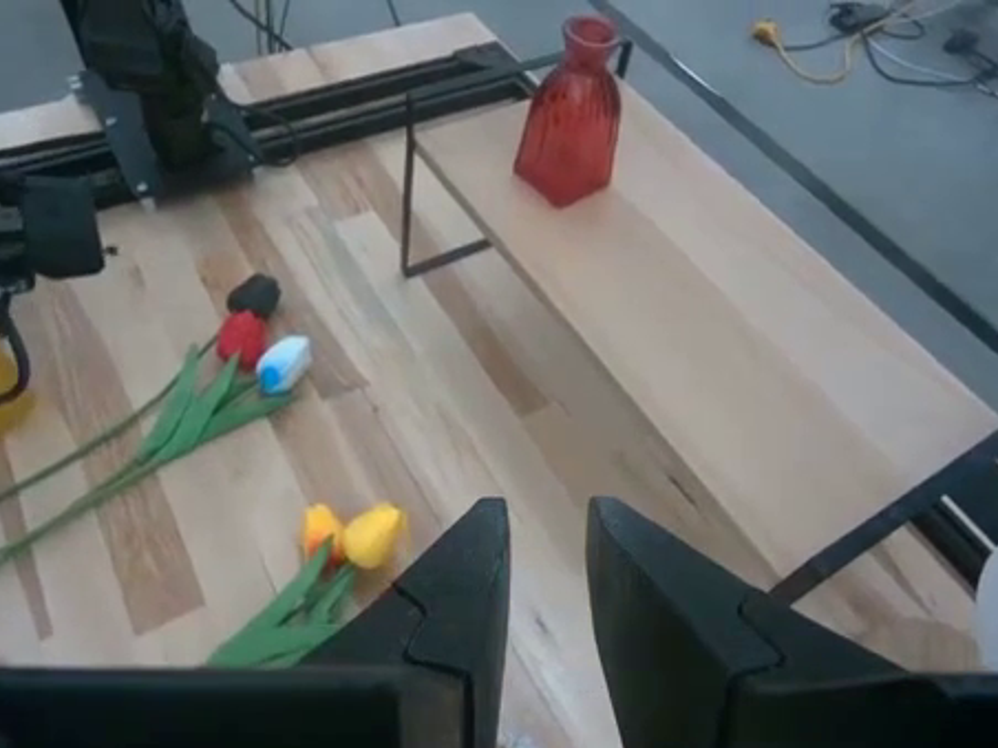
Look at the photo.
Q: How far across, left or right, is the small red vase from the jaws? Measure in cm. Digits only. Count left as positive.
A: -4.9
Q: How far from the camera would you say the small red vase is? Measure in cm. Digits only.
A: 46.2
